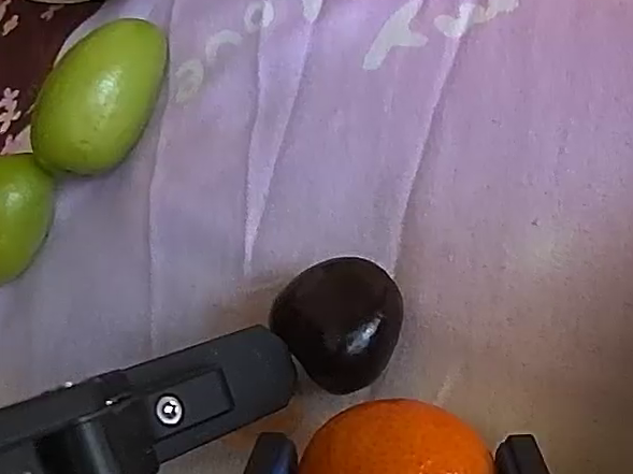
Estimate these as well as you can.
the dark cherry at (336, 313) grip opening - 2.7cm
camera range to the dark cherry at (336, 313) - 14.3cm
